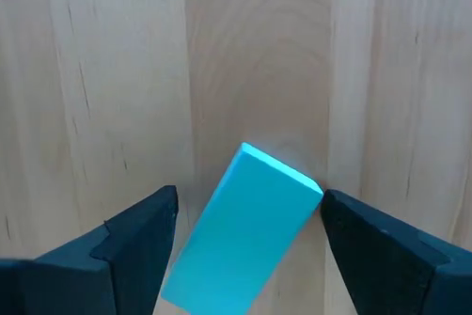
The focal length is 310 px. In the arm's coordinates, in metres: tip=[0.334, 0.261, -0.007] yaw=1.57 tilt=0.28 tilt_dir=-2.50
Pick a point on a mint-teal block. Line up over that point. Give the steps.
Mint-teal block: at (243, 230)
Going straight down, the gripper lands at: (251, 202)
Error right in the image ≈ -0.001 m
Error up in the image ≈ -0.006 m
Image right, in the arm's axes = (cos(yaw), sin(yaw)) = (cos(1.57), sin(1.57)) = (0.001, 1.000)
Image up, in the arm's axes = (-sin(yaw), cos(yaw)) = (-1.000, 0.001)
Move = error right × image right + error up × image up = -0.001 × (0.001, 1.000) + (-0.006) × (-1.000, 0.001) = (0.006, -0.001) m
Goal = tip + move = (0.334, 0.261) + (0.006, -0.001) = (0.340, 0.260) m
Distance to move = √(0.006² + (-0.001)²) = 0.006 m
Lined up to begin with (within 0.02 m)? 0.006 < 0.02, so yes
